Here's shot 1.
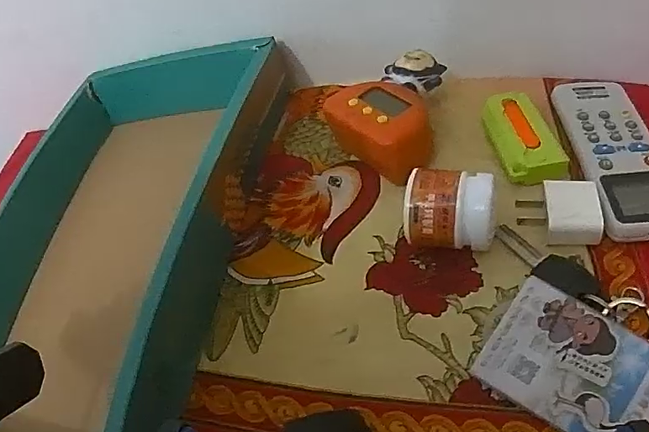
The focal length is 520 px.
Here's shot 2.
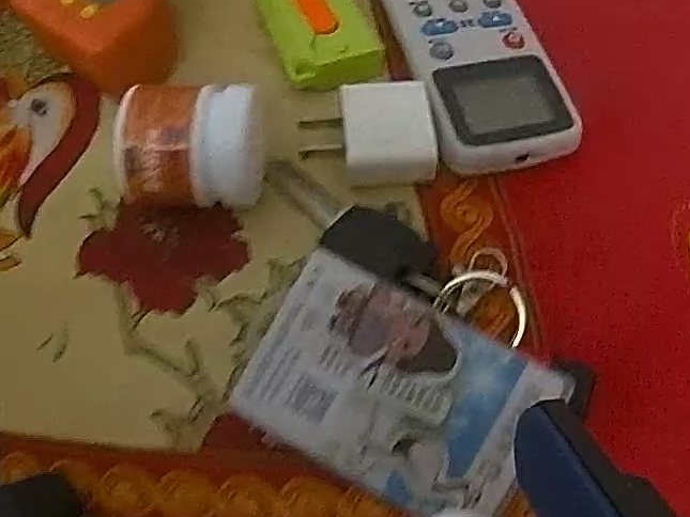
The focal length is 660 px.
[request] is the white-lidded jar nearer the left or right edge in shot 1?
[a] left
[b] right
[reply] [b] right
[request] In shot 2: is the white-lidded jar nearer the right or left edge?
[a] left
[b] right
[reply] [a] left
